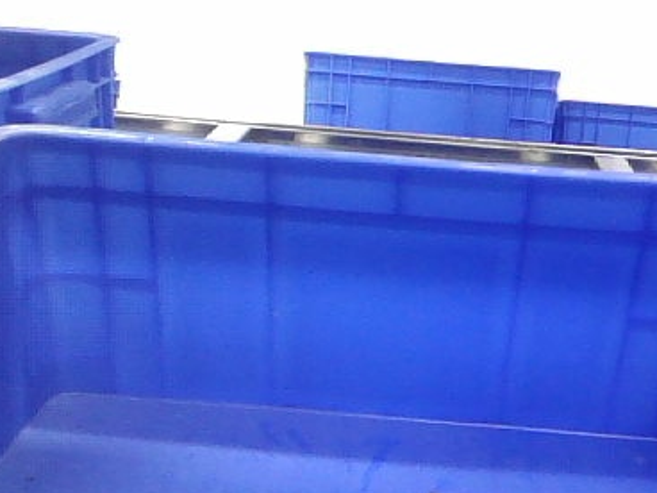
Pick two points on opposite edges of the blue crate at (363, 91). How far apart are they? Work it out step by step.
Actual span: about 39.5 cm
Edge pixels: (305, 88), (554, 107)
Span in the image = sqrt((554 - 305)^2 + (107 - 88)^2) = 250 px
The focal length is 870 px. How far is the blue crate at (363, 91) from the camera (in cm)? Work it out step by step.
Depth = focal length * actual span / span in the image = 870 * 39.5 / 250 = 137.5 cm
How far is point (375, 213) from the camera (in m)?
0.463
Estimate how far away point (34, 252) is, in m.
0.473
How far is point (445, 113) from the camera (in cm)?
139.2
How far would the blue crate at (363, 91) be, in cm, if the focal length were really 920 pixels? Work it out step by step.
Depth = focal length * actual span / span in the image = 920 * 39.5 / 250 = 145.4 cm
